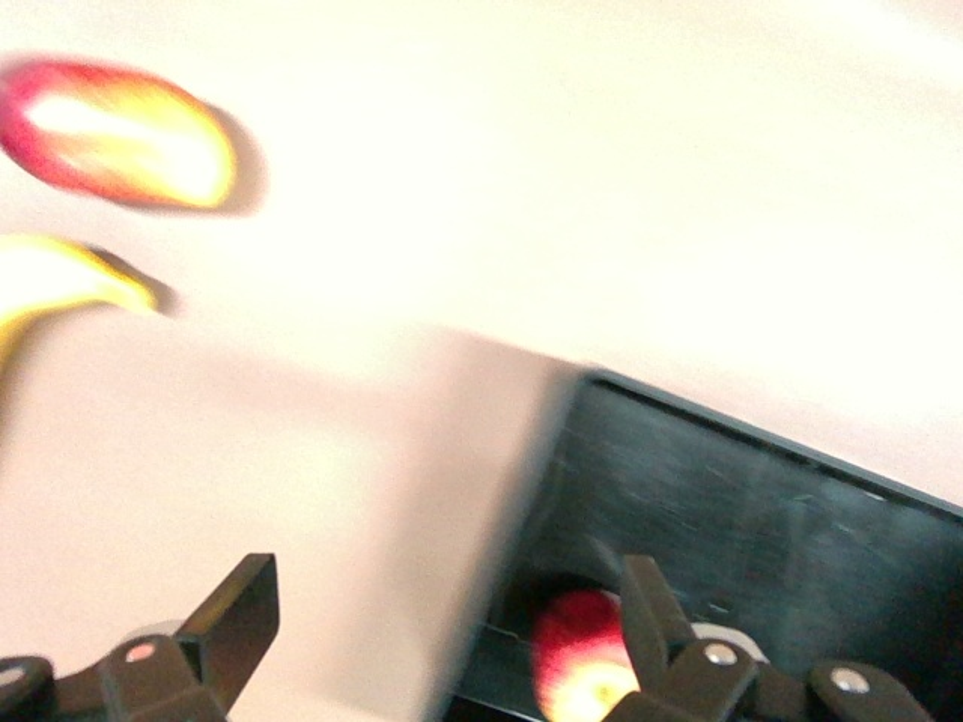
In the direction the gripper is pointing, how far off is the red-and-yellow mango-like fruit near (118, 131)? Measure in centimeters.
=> 12.6 centimeters
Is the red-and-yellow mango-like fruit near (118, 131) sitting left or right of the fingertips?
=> left
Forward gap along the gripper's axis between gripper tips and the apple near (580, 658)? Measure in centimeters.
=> 11.9 centimeters
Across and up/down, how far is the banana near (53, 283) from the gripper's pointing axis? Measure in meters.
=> 0.227 meters left / 0.094 meters up
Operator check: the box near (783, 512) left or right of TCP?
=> right
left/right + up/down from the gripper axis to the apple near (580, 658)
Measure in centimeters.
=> 5.7 centimeters right / 9.5 centimeters down
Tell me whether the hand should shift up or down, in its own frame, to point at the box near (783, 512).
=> down
